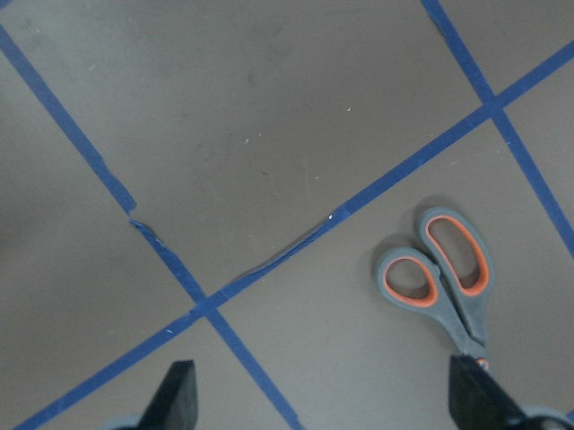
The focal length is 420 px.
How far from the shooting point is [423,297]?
0.947 feet

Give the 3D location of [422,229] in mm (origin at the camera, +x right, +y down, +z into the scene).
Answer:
(90, 9, 279)

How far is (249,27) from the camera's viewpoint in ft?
0.856

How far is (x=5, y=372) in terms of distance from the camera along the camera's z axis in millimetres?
284

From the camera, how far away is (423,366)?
0.297 meters

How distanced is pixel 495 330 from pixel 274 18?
261 millimetres

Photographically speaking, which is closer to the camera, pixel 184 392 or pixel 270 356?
pixel 184 392

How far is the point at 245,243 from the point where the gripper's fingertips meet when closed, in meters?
0.132

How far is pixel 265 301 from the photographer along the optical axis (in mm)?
286

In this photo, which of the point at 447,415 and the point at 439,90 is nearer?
the point at 439,90

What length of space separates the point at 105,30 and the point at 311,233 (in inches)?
7.17

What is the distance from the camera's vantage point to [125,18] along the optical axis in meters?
0.257

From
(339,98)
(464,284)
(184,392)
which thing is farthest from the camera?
(464,284)

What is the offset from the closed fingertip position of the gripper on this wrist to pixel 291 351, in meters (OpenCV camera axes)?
(-0.010, 0.037, 0.131)

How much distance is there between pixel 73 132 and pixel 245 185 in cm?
11.4

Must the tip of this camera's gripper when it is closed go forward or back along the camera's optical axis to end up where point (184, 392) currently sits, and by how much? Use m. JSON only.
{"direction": "back", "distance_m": 0.031}

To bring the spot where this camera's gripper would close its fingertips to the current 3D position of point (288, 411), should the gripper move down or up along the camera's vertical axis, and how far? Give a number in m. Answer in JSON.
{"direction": "down", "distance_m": 0.082}

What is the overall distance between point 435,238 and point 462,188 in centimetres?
3.8

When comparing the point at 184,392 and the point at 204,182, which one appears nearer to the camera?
the point at 184,392

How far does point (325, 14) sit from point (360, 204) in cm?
12.3

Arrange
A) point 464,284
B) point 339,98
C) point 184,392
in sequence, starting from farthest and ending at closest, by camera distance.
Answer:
point 464,284 → point 339,98 → point 184,392

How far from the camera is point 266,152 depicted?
0.272 m

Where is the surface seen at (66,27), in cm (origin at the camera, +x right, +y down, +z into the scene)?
(-13.7, -11.7, 25.6)

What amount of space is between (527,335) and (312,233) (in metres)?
0.173

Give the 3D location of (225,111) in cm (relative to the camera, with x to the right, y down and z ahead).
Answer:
(-4.0, -6.7, 26.7)

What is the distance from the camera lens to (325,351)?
293 mm

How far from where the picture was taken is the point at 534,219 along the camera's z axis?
28.6cm
